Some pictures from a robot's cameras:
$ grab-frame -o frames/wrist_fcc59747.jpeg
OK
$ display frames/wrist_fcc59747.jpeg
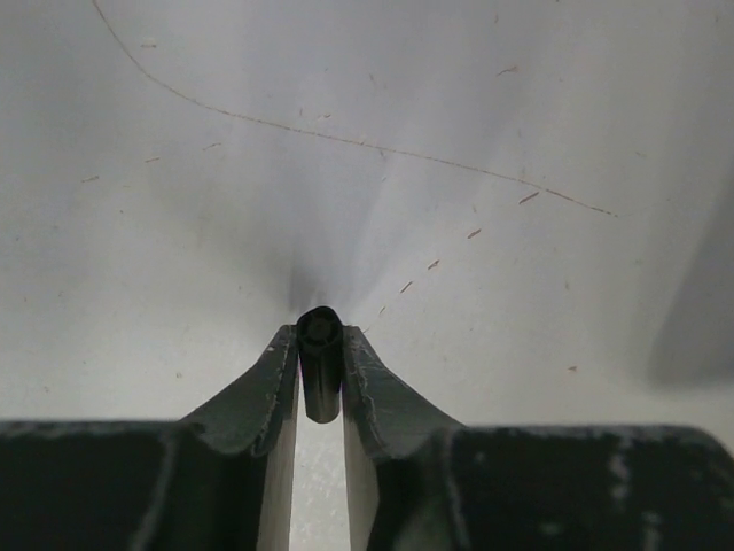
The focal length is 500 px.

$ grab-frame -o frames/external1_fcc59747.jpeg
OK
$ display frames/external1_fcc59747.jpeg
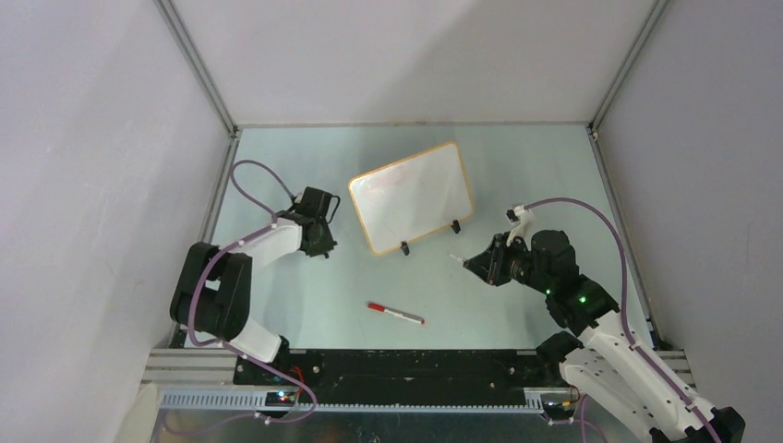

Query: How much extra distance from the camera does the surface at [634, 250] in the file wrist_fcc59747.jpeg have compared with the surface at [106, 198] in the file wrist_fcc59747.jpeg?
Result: ~3.6 centimeters
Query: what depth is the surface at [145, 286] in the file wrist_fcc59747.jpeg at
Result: ~14.7 centimeters
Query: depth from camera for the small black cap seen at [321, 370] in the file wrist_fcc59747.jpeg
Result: ~13.7 centimeters
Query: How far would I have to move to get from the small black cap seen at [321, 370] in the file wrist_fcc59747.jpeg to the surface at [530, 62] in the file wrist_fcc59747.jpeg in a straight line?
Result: ~10.4 centimeters
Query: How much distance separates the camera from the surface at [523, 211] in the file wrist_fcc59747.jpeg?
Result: ~15.9 centimeters
